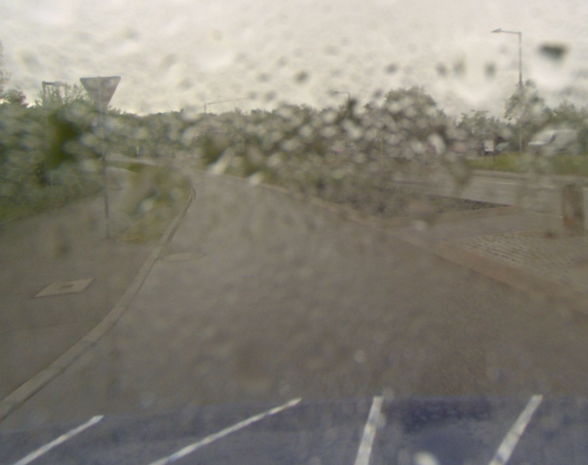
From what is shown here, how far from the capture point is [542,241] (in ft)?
22.9

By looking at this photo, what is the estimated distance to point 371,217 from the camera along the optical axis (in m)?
11.3

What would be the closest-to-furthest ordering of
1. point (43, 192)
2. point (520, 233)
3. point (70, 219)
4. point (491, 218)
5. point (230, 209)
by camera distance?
point (520, 233), point (491, 218), point (70, 219), point (230, 209), point (43, 192)

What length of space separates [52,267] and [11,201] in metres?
9.48

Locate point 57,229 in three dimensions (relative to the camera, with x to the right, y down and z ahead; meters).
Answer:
(-5.81, -0.21, 13.56)

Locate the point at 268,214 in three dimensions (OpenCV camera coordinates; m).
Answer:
(-0.59, -0.60, 14.44)

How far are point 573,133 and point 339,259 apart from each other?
1686 inches

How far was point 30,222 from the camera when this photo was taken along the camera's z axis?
667 inches

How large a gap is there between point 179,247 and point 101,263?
1721 mm

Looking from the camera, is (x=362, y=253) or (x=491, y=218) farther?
(x=491, y=218)

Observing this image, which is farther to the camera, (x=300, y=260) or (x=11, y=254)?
(x=11, y=254)

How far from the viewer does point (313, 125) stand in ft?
250

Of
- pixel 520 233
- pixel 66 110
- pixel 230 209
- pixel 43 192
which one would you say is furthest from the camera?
pixel 66 110

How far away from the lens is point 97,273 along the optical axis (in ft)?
26.7

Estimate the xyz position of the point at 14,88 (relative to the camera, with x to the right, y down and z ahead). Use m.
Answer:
(-10.84, -5.92, 20.58)

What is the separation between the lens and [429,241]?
28.3 ft

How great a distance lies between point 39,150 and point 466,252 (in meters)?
19.9

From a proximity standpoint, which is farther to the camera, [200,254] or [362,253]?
[200,254]

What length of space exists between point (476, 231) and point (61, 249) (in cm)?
836

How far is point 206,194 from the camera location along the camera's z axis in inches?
947

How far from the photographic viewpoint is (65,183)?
68.8 feet

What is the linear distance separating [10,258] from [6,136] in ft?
43.4

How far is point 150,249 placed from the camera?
9.64m
